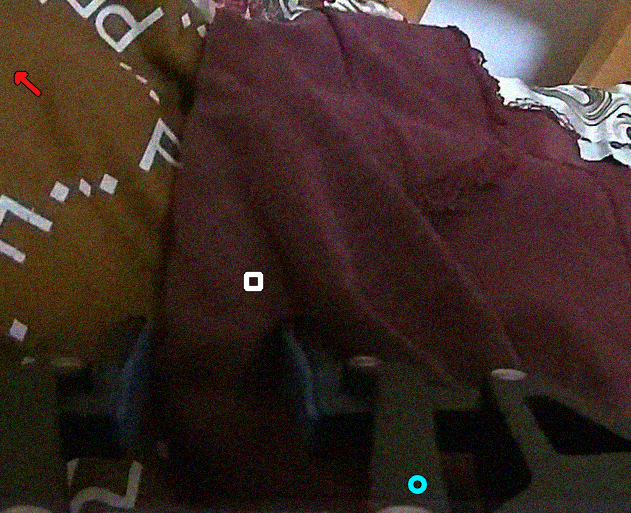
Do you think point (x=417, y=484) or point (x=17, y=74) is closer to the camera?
point (x=417, y=484)

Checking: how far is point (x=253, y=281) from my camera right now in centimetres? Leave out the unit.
16.0

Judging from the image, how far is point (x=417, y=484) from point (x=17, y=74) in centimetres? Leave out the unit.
15.7

